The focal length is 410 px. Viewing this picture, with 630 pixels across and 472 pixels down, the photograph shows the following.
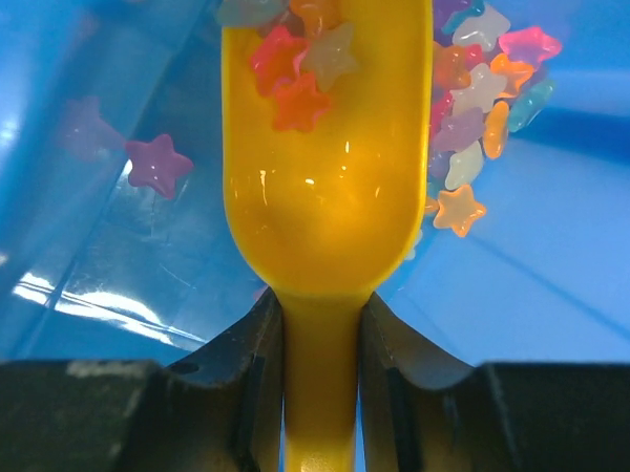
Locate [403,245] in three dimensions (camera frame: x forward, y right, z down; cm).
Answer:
(11.8, 2.6, 0.3)

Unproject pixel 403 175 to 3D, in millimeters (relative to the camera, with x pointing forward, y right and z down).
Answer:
(119, 26, -18)

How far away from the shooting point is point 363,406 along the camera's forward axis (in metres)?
0.111

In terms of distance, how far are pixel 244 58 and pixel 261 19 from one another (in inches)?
0.46

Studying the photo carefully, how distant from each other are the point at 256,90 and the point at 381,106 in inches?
1.42

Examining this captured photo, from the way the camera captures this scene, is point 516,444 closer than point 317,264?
Yes

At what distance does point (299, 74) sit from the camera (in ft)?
0.379

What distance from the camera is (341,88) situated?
0.385 ft

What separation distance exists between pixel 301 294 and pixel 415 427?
0.066 m

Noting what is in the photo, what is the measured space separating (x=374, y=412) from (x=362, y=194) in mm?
60

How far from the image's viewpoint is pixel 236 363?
7.9cm

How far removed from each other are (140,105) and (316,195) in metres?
0.094

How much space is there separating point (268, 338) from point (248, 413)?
24 mm

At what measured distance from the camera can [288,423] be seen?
117 mm

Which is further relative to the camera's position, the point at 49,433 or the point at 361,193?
the point at 361,193

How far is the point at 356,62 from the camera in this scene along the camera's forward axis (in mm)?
116

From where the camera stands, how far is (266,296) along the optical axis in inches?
4.97

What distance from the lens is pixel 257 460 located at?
82mm

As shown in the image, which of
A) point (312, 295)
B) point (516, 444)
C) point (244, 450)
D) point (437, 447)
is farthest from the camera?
point (312, 295)

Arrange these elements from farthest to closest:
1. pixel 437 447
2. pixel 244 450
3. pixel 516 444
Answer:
1. pixel 244 450
2. pixel 437 447
3. pixel 516 444

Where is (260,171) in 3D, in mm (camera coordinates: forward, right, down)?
(118, -15, -18)

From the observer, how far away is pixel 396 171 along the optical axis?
0.120 meters
